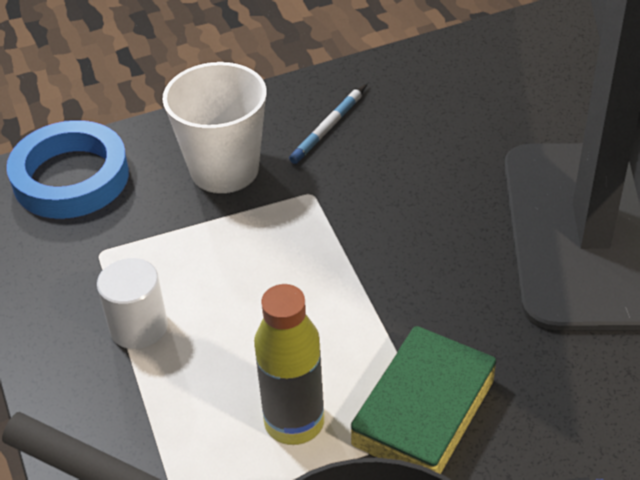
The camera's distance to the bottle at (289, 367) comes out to 780 millimeters.
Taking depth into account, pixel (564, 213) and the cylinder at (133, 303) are 384 millimeters apart.
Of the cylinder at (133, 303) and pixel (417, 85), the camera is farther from pixel (417, 85).
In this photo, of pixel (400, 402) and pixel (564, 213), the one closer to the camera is pixel (400, 402).
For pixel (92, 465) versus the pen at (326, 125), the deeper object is the pen at (326, 125).
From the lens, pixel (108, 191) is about 1031 millimeters away.
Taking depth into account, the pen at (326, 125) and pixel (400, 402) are 345 millimeters apart.
